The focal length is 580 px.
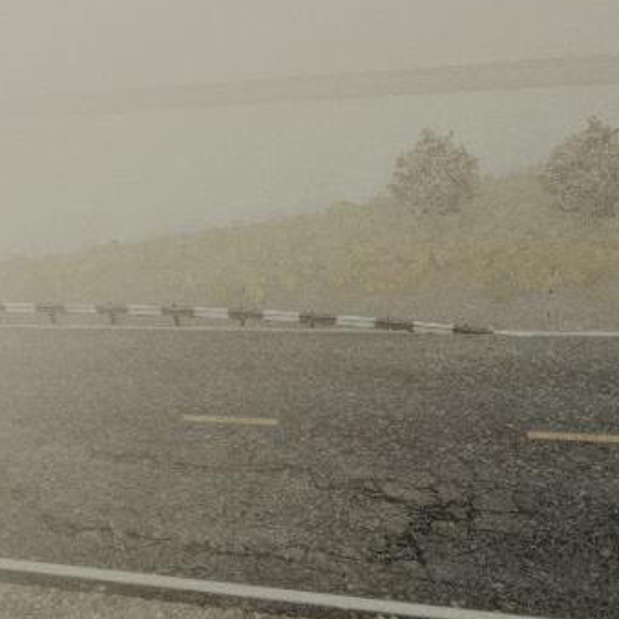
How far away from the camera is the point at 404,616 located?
32.8 ft

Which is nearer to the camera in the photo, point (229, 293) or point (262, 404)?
point (262, 404)

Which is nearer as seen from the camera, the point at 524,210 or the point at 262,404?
the point at 262,404

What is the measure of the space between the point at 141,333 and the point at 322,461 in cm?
724

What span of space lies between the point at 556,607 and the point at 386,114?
104 ft

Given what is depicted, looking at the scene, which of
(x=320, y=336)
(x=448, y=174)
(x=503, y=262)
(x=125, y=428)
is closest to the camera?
(x=125, y=428)

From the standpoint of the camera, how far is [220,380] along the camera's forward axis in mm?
14831

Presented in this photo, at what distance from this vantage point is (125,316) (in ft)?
59.7

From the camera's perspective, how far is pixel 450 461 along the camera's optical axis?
12190 mm

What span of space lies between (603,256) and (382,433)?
9900mm

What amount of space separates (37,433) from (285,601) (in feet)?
23.2

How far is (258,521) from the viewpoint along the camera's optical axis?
1151 centimetres

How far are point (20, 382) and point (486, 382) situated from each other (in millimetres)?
11665

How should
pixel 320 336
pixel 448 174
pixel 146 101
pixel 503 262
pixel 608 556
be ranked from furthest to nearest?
pixel 146 101, pixel 448 174, pixel 503 262, pixel 320 336, pixel 608 556

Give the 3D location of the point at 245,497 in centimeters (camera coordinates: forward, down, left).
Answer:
(1194, 350, 126)

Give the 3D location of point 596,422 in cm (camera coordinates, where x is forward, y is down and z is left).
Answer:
(1266, 218, -579)

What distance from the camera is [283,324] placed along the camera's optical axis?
17027 millimetres

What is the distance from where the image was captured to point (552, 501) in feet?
37.0

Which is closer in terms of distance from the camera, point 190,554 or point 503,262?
point 190,554

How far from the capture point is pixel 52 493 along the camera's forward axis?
1244 cm
